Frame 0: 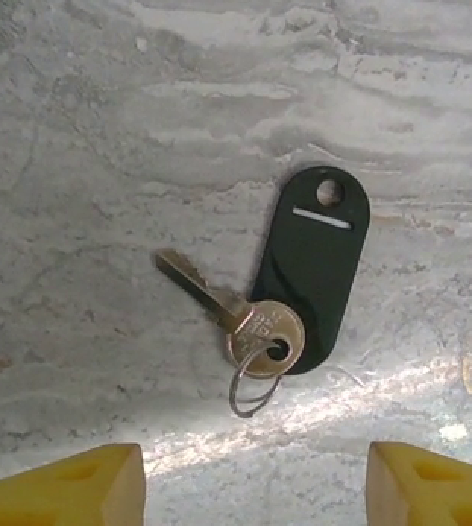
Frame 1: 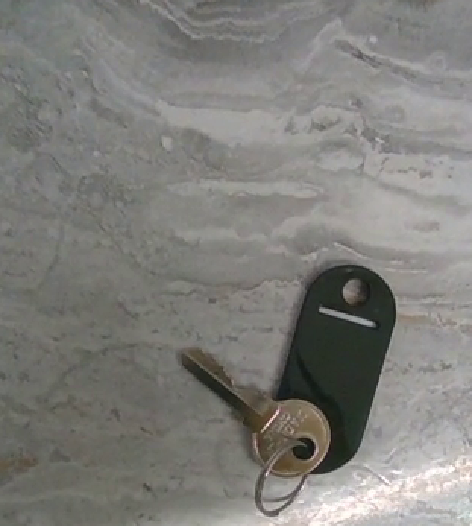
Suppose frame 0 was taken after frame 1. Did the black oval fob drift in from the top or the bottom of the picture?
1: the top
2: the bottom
2
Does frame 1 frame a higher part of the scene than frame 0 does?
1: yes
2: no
1
